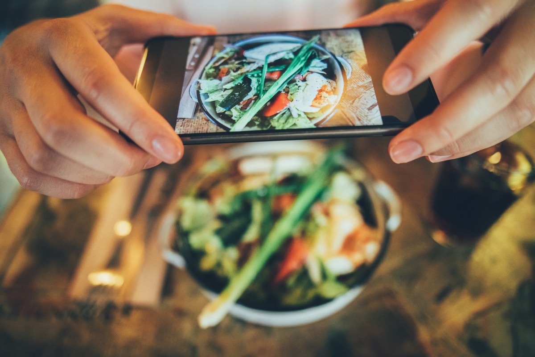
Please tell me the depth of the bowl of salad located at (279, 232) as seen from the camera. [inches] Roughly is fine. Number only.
13

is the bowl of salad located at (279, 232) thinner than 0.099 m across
no

